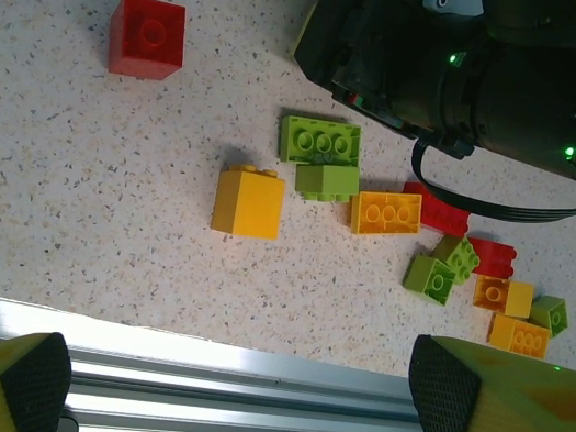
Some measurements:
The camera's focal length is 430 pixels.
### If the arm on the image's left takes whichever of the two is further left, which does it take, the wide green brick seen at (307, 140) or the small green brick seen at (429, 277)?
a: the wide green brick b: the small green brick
a: the wide green brick

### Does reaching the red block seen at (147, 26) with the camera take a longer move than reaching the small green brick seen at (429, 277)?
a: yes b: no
b: no

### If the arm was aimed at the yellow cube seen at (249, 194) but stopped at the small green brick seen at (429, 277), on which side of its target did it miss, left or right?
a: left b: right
b: right

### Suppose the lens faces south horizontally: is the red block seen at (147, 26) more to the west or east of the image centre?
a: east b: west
a: east

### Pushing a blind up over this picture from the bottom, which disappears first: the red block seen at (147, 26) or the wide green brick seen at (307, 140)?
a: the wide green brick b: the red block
a: the wide green brick

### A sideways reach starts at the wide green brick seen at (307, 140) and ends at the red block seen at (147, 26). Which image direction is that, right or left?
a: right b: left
b: left

